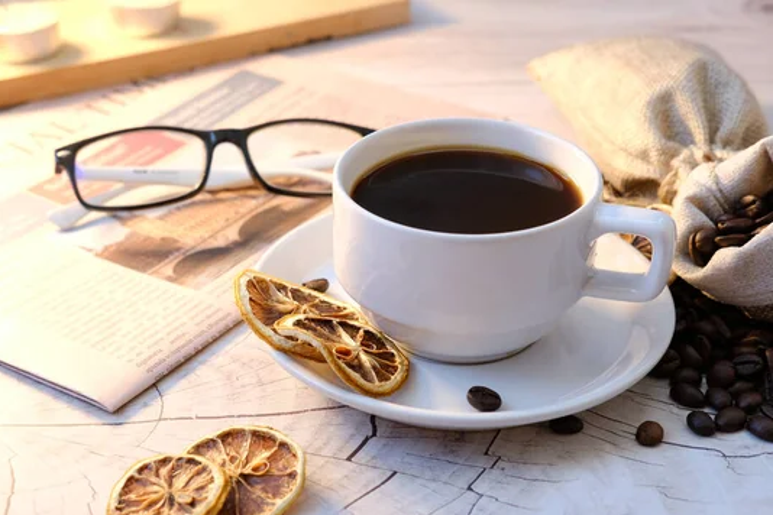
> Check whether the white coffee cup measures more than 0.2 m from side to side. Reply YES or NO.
NO
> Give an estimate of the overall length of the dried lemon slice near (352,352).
0.047 m
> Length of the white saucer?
0.135 m
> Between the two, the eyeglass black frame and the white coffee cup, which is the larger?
the eyeglass black frame
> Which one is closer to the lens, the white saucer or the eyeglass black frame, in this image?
the white saucer
